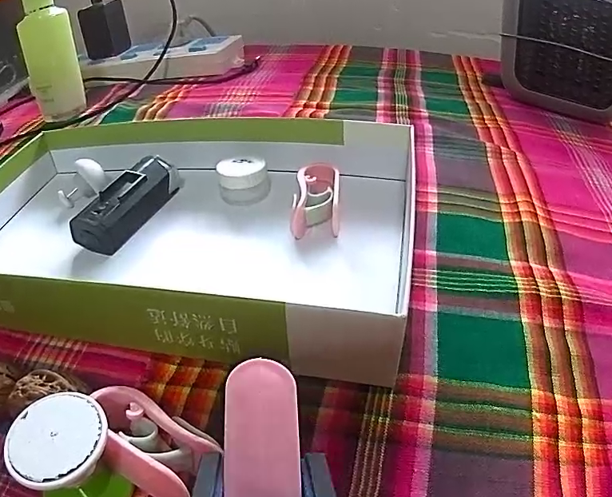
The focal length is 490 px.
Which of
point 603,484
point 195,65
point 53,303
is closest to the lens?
point 603,484

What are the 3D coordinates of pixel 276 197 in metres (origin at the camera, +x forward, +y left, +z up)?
(0.269, 0.016, 0.028)

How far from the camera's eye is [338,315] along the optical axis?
15.0cm

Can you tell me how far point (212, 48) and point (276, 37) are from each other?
0.187 m

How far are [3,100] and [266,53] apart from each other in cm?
35.6

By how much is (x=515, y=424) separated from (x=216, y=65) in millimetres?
433

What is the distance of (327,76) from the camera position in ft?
1.485

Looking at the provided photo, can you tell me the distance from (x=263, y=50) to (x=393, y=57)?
148 millimetres

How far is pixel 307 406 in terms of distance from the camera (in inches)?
6.40

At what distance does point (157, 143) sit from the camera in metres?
0.293

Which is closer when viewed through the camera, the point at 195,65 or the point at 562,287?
the point at 562,287

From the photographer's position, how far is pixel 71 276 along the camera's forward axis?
22.5 cm

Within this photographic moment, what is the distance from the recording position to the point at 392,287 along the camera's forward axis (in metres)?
0.208

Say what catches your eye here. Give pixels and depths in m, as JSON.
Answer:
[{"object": "pink case", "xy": [261, 450], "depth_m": 0.104}]

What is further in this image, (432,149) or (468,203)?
(432,149)

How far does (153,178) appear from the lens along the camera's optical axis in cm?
26.1

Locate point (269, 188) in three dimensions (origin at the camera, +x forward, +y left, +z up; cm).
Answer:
(27.2, 2.0, 3.4)

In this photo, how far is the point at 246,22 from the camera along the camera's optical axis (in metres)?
0.630
